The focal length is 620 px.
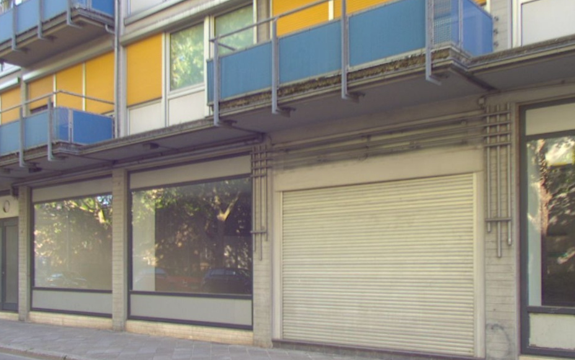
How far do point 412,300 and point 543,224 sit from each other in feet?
6.47

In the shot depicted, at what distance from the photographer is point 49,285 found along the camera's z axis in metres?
15.6

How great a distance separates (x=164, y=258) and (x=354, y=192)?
1055cm

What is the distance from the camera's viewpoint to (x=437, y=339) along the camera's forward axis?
855 cm

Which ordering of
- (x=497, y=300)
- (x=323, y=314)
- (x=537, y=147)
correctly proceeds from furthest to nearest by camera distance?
1. (x=323, y=314)
2. (x=537, y=147)
3. (x=497, y=300)

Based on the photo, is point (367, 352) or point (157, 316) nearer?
point (367, 352)

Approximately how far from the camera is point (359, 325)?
9300mm

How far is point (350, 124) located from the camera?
381 inches

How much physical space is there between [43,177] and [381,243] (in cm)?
944

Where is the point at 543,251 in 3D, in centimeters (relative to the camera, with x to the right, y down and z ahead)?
(339, 93, 845)

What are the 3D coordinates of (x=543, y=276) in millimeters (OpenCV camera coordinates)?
(3370, 1254, 8362)

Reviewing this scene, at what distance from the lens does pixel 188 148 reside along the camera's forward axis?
11801 millimetres

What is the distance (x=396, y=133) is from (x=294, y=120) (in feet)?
5.24

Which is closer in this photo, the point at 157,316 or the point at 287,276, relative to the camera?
the point at 287,276

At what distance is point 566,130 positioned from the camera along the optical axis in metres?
7.91

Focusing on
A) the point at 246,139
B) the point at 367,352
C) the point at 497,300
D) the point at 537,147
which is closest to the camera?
the point at 497,300

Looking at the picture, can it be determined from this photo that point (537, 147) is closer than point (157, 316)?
Yes

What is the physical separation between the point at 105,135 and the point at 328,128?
549 cm

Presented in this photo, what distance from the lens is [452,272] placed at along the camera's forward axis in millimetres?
8548

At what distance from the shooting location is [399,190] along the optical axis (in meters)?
9.19

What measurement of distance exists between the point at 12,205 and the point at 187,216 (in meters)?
5.60

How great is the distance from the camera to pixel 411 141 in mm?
9138

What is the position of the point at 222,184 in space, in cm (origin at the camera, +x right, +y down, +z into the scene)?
(-129, 9, 1210)
